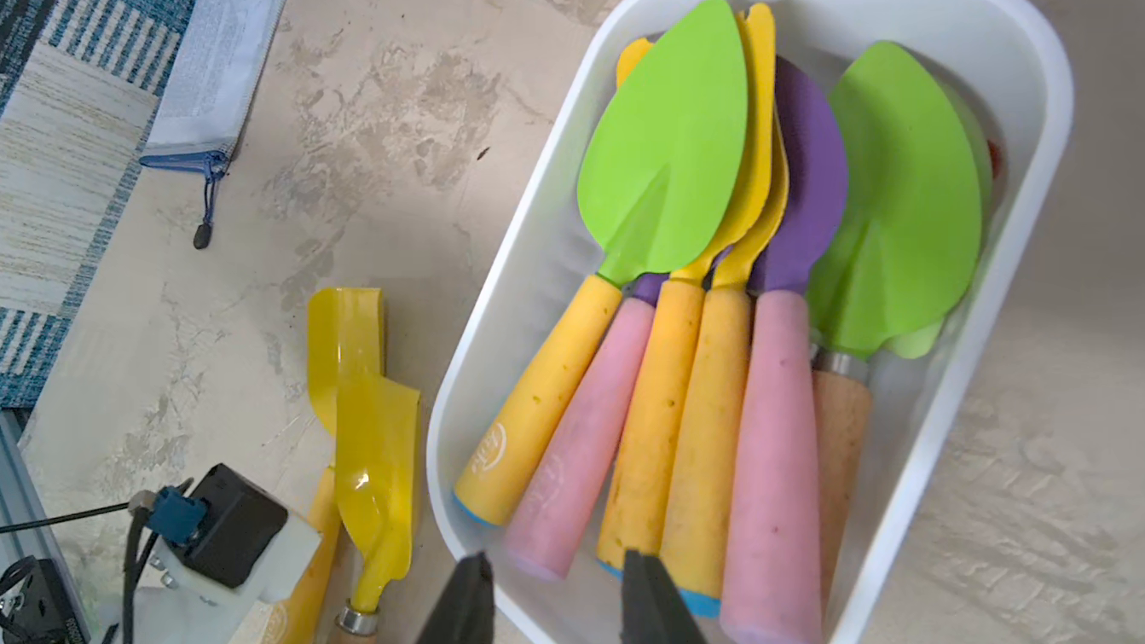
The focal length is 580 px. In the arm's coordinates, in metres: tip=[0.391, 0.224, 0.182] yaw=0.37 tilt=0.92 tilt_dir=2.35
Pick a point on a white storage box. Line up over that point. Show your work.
White storage box: at (844, 2)
Spot straight below the gripper: (703, 551)
Gap right in the picture ≈ 0.065 m
Gap up in the picture ≈ 0.174 m
Picture right, in the arm's axes = (cos(yaw), sin(yaw)) = (cos(0.37), sin(0.37)) = (0.932, 0.362)
Picture up, in the arm's axes = (-sin(yaw), cos(yaw)) = (-0.362, 0.932)
Move = gap right * picture right + gap up * picture up = 0.065 * (0.932, 0.362) + 0.174 * (-0.362, 0.932) = (-0.002, 0.186) m
Goal = tip + move = (0.391, 0.224) + (-0.002, 0.186) = (0.389, 0.410) m
Distance to move = sqrt((-0.002)^2 + 0.186^2) = 0.186 m
Already lined up (within 0.02 m)? 0.186 >= 0.02, so no
